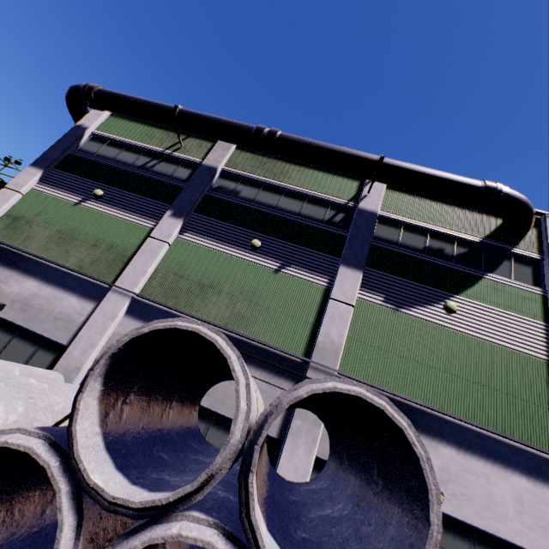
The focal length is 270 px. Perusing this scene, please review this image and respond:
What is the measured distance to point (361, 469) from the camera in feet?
15.6

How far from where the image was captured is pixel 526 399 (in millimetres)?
9039

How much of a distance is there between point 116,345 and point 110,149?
15.4 meters

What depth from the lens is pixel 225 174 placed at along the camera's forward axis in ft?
45.8

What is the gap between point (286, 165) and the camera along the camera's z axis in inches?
556

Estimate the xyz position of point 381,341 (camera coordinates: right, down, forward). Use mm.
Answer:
(3854, 2430, 9906)

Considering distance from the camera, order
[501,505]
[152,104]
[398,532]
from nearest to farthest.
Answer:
[398,532] < [501,505] < [152,104]

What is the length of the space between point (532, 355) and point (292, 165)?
12579mm

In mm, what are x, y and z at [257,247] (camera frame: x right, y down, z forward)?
(-702, -1134, 11523)

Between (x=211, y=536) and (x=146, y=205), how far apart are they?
1291 centimetres

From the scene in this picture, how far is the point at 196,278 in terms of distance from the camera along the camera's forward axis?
11.1m

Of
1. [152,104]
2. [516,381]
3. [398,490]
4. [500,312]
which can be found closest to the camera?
[398,490]

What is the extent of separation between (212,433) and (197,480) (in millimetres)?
6689

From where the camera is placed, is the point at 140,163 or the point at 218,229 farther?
the point at 140,163

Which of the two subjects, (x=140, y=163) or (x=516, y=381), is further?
(x=140, y=163)

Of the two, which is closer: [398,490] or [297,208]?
[398,490]

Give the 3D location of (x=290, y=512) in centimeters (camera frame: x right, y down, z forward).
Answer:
(26, 393, 453)

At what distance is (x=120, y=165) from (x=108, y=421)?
14079 millimetres

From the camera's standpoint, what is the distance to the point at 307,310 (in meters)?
10.4

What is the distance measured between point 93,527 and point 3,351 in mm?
10501

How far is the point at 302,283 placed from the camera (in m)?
11.0

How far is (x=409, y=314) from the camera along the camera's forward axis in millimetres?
10391

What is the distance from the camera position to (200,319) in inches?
394
